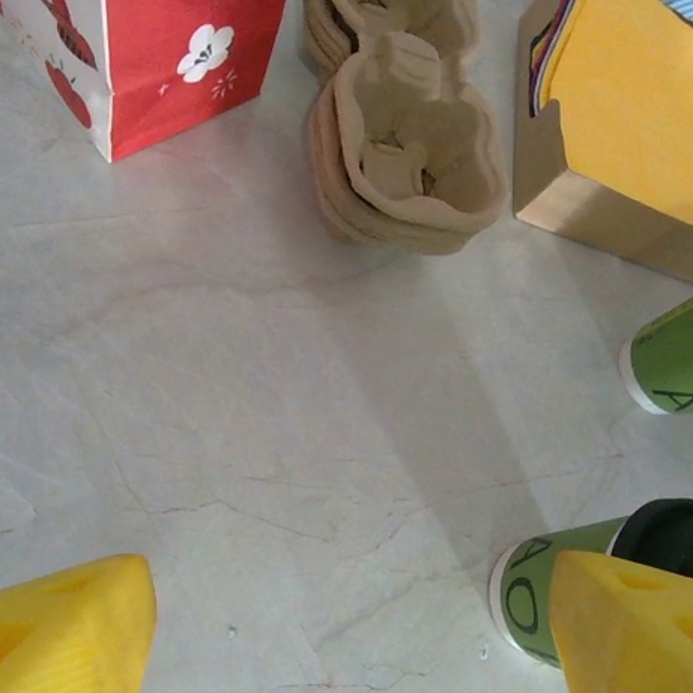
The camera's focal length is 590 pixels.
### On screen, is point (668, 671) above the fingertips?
No.

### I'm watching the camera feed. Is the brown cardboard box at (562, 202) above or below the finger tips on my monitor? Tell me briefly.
The brown cardboard box at (562, 202) appears above the finger tips in the photo.

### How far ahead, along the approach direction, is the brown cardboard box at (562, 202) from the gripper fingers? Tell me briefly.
Estimated 338 mm.

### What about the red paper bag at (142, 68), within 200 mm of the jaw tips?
no

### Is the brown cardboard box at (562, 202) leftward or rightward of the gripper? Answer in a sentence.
The answer is right.

